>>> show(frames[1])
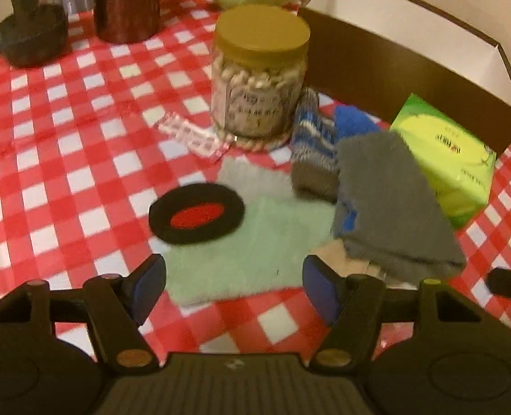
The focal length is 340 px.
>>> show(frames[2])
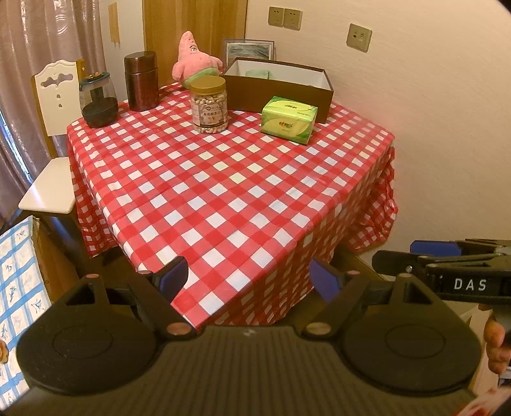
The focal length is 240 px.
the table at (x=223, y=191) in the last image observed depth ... 478 millimetres
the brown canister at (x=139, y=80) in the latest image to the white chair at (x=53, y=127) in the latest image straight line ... 756 millimetres
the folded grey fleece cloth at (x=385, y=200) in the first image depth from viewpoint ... 276 millimetres
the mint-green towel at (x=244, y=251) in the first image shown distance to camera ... 305 millimetres
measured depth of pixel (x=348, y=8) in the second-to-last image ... 546 millimetres
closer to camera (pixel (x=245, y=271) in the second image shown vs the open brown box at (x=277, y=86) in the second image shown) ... pixel (x=245, y=271) in the second image shown
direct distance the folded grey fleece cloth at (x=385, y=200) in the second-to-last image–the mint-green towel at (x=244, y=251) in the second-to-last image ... 132 millimetres
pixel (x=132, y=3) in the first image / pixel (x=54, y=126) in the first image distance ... 224 millimetres
